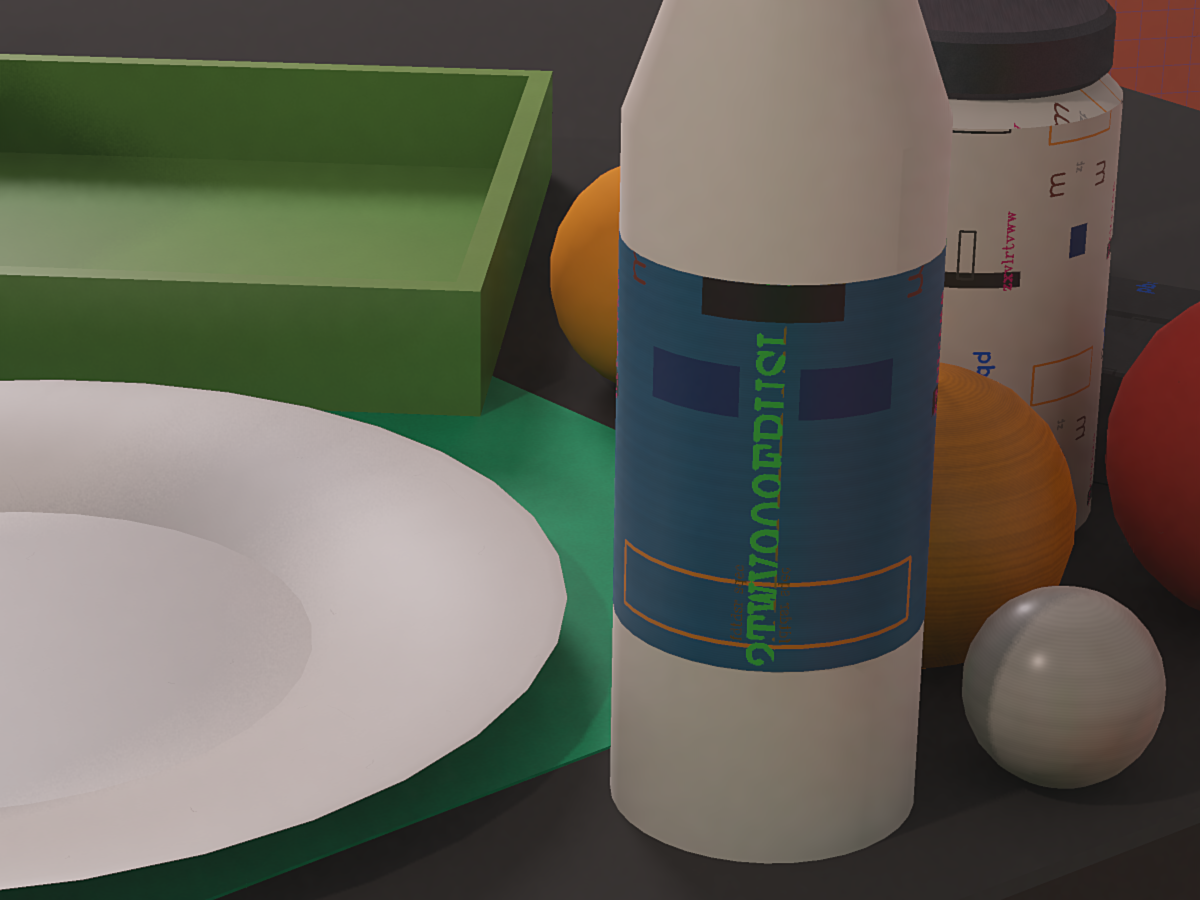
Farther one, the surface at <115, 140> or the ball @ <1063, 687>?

The surface at <115, 140>

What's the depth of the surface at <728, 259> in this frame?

0.535 m

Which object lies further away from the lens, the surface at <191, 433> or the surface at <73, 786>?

The surface at <191, 433>

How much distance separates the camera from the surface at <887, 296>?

0.541 m

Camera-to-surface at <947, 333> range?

0.676 m

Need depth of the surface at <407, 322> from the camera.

0.782 m

